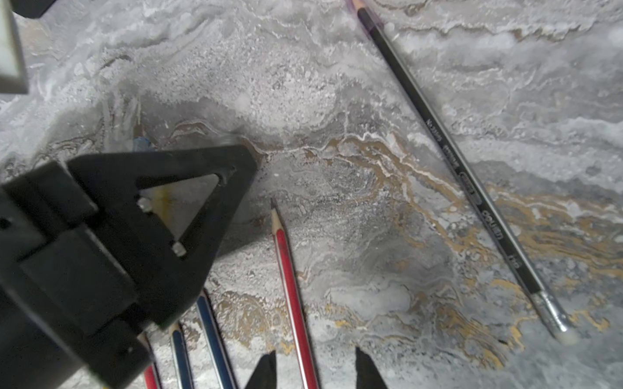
Operator: Which is the far one, the spot at pixel x=609, y=182 or the glossy red pencil @ x=300, y=329?
Robot: the glossy red pencil @ x=300, y=329
Operator: Does the spot at pixel x=489, y=223 fall at a range of less than 20 centimetres from the camera? Reply YES or NO.
Robot: YES
Operator: Tell me the distance from the camera to the spot at pixel x=410, y=211. [cm] A rough figure will do. Spell it out.
Robot: fourteen centimetres
Operator: The spot at pixel x=176, y=80 — depth in cm? A rough figure will do. Spell it out.
Robot: twenty-three centimetres
Operator: What's the 3D distance the spot at pixel x=489, y=223 to the glossy red pencil @ x=300, y=329 in cm? A rough figure will do. Spell it out.
Robot: ten centimetres
